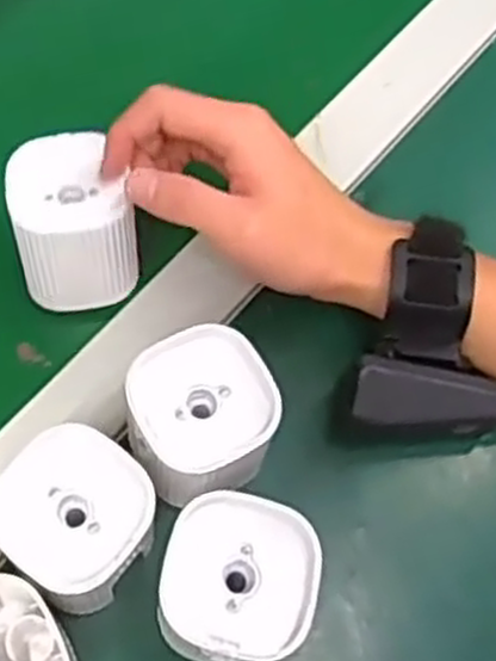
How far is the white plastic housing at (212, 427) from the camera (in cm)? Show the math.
Edge pixels: (185, 330), (185, 505)
True span ~ 7.3 cm
Apparent span = 505 - 330 = 175 px
Focal length ~ 930 px
Distance from the camera = focal length * true span / apparent span = 930 * 7.3 / 175 = 38.8 cm
